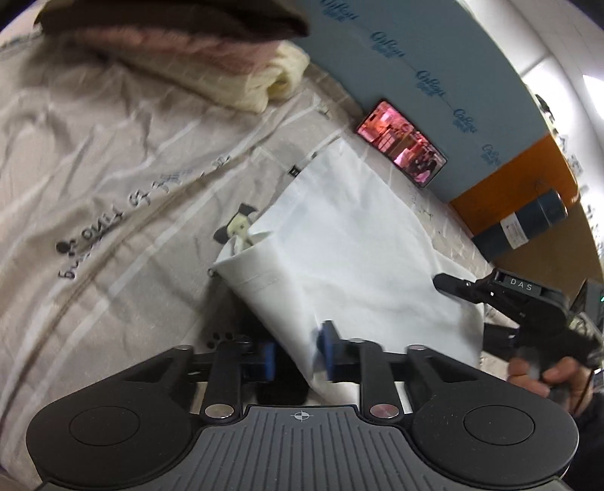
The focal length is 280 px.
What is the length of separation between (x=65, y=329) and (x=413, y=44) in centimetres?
46.5

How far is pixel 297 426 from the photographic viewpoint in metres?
0.056

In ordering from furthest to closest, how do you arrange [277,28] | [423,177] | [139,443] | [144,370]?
1. [423,177]
2. [277,28]
3. [144,370]
4. [139,443]

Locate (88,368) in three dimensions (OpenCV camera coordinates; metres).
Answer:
(-0.101, 0.050, 0.099)

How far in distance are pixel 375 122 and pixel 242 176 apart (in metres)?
0.270

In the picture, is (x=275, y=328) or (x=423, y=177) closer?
(x=275, y=328)

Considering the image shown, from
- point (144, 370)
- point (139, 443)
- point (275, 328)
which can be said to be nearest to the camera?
point (139, 443)

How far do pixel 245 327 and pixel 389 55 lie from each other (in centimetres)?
39.1

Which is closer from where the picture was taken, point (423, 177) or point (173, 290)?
point (173, 290)

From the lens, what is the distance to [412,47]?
292 millimetres

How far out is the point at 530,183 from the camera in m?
0.415

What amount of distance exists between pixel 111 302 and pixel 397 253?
0.220 m

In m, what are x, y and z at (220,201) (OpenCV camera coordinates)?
(-0.056, -0.040, 0.185)

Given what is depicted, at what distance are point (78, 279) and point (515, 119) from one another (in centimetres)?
55.1

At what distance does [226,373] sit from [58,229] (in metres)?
0.115

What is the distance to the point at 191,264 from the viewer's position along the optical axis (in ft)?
0.507

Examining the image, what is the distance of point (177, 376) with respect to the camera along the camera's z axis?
0.073 m

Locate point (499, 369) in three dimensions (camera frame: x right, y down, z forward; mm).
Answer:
(282, 154, 319)

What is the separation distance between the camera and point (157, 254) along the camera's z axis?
0.472ft

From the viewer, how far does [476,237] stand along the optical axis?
19.17 inches

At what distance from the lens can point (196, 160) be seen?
180 millimetres

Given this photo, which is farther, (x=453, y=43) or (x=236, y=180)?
(x=453, y=43)

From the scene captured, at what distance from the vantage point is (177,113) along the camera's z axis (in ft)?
0.631
